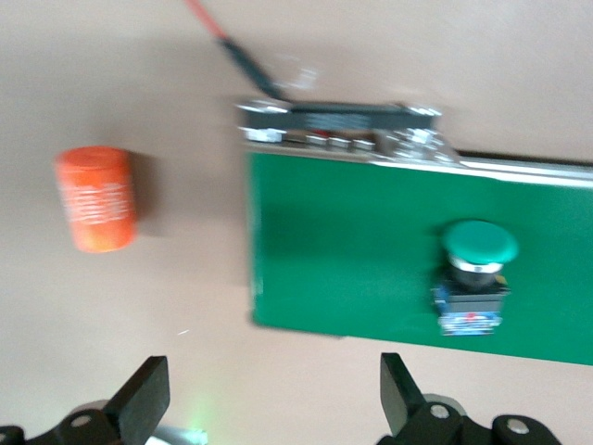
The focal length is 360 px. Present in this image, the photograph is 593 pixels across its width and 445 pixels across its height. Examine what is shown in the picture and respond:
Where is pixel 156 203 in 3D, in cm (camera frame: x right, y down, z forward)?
(-13.2, -2.1, 32.9)

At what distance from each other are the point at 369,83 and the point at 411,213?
10.0 cm

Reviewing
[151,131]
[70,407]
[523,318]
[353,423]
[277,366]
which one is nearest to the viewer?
[523,318]

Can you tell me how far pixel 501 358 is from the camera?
38.3 centimetres

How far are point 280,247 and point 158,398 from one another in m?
0.135

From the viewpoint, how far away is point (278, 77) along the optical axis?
26.0cm

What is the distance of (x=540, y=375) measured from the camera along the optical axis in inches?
15.38

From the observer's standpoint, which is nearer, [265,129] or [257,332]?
[265,129]

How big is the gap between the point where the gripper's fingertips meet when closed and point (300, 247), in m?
0.103

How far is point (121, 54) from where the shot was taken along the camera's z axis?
26.4 centimetres

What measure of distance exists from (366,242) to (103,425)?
181 mm

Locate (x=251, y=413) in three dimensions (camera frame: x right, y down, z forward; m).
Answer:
(-0.065, 0.255, 0.488)

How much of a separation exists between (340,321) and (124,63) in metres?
0.256

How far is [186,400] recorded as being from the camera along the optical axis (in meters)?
0.490

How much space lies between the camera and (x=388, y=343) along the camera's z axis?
390 millimetres

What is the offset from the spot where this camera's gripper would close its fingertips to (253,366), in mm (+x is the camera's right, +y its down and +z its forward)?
(-45, 108, 270)

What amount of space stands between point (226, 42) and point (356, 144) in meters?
0.121

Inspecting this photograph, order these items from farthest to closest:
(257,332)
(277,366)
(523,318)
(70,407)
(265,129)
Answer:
(70,407) > (277,366) > (257,332) > (523,318) > (265,129)

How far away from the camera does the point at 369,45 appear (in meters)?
0.243

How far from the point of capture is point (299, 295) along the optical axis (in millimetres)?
276

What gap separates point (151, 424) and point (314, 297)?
0.520 feet

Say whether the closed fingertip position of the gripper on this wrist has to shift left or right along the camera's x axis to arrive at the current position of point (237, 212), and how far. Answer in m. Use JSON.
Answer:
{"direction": "left", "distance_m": 0.045}

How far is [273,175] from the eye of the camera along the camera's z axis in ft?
0.748

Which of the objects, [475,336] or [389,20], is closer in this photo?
[389,20]

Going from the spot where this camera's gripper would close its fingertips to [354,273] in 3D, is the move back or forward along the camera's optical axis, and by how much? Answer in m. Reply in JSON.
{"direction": "forward", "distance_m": 0.095}

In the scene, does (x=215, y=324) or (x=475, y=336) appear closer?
(x=475, y=336)

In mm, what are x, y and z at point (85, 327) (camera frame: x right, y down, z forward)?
(-259, 122, 431)
